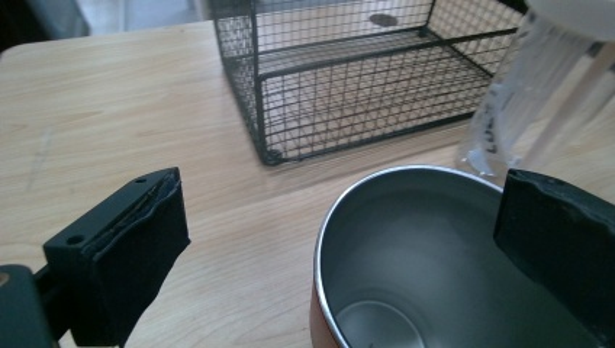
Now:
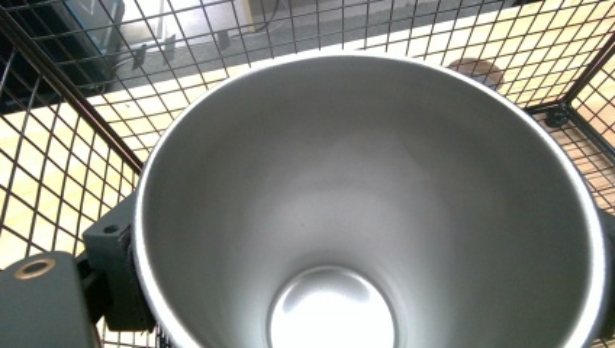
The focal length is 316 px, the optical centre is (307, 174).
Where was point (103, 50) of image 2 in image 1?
hidden
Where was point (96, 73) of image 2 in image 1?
hidden
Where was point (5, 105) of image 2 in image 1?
out of view
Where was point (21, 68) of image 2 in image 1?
out of view
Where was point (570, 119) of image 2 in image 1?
[430, 33]
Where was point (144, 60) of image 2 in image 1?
hidden
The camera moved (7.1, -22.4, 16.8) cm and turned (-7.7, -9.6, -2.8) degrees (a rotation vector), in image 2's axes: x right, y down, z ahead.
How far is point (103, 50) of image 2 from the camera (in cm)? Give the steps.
In image 1: hidden, so can't triangulate
Depth by eye ~ 126.4 cm
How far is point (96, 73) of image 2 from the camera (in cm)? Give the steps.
In image 1: hidden, so can't triangulate
Depth by eye ~ 118.6 cm
